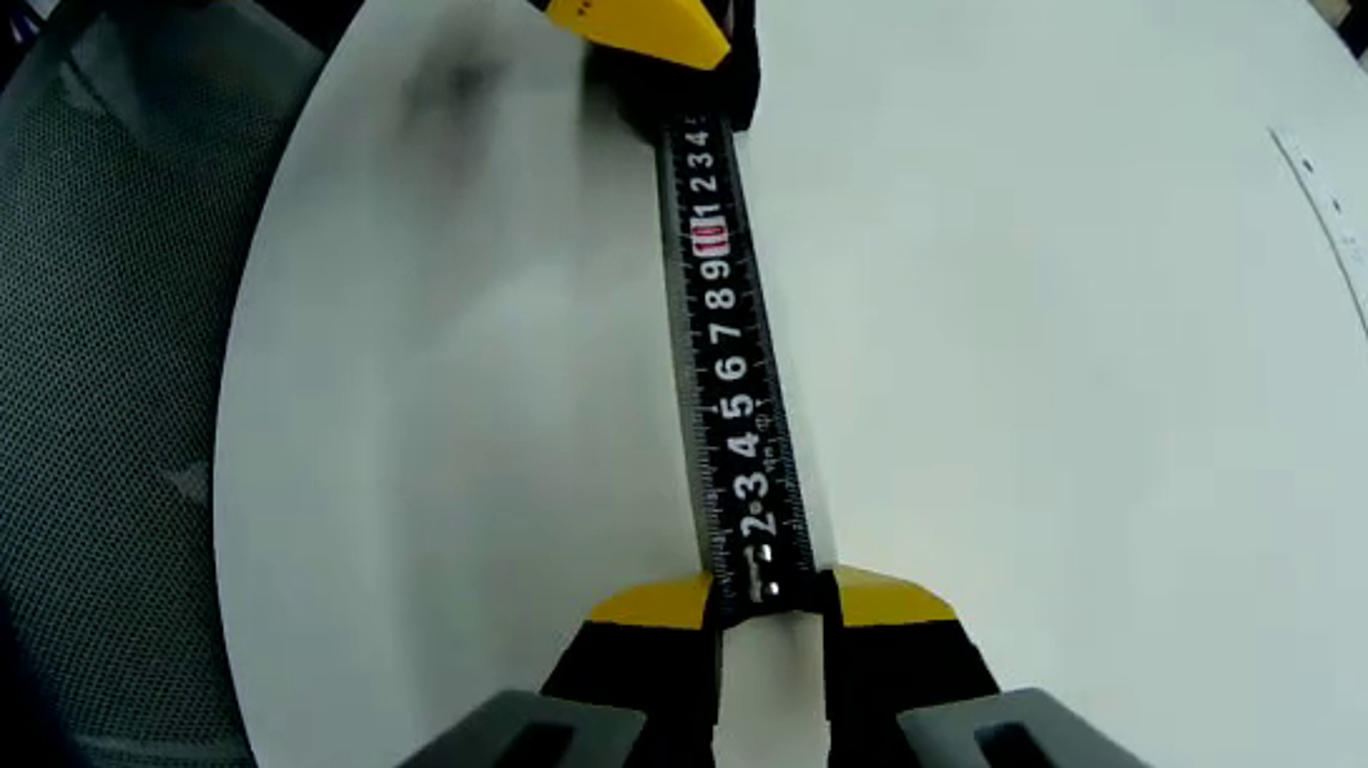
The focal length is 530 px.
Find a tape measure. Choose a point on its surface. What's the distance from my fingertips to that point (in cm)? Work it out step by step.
Where the fingertips would meet: at (769, 567), depth ~ 12.5 cm
Tape measure: at (736, 422), depth ~ 12.6 cm
Forward = object depth - fingertip depth = 12.6 - 12.5 = 0.1 cm
Right of the fingertips ~ -0.8 cm
Down from the fingertips ~ -3.8 cm
Straight-line distance = sqrt(forward**2 + right**2 + down**2) = sqrt(0.1**2 + (-0.8)**2 + (-3.8)**2) = 3.9 cm
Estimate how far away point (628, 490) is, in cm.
13.5
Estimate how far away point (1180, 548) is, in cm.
12.2
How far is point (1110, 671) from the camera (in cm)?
10.9
